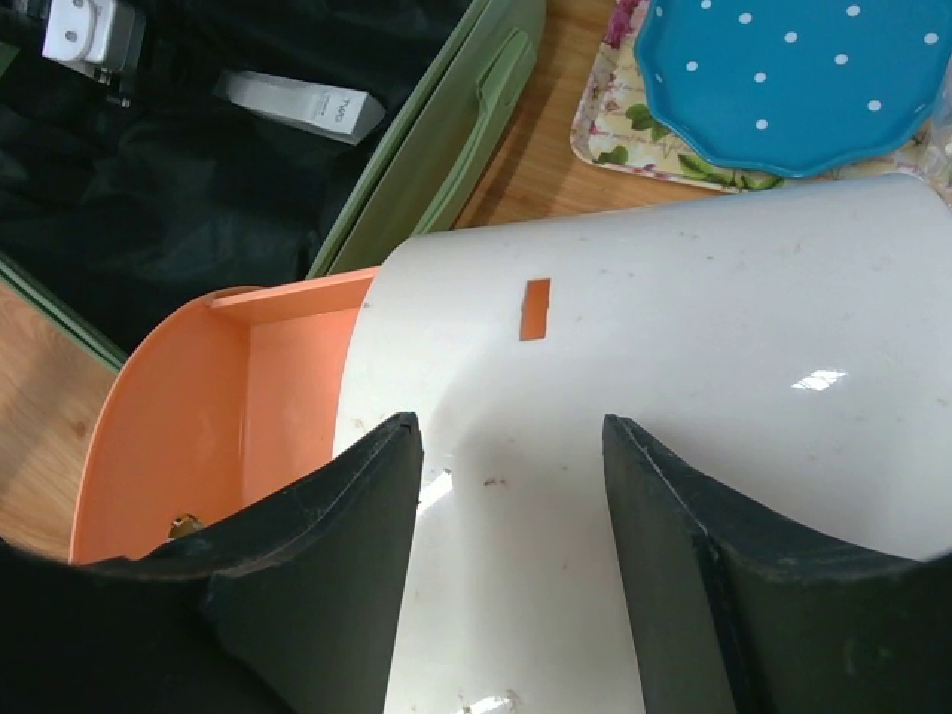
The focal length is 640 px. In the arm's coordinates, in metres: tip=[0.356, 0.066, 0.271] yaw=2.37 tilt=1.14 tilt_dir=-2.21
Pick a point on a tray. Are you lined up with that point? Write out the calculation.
Tray: pixel (621, 140)
Going straight down, the gripper lands at: (511, 436)
Offset right in the image ≈ 0.002 m
Offset up in the image ≈ 0.231 m
Image right, in the arm's axes = (cos(yaw), sin(yaw)) = (cos(2.37), sin(2.37)) = (-0.717, 0.697)
Image up, in the arm's axes = (-sin(yaw), cos(yaw)) = (-0.697, -0.717)
Move = offset right × image right + offset up × image up = 0.002 × (-0.717, 0.697) + 0.231 × (-0.697, -0.717) = (-0.162, -0.164) m
Goal = tip + move = (0.356, 0.066) + (-0.162, -0.164) = (0.194, -0.098) m
Length of the move = √((-0.162)² + (-0.164)²) = 0.231 m
Lined up (within 0.02 m)? 0.231 ≥ 0.02, so no
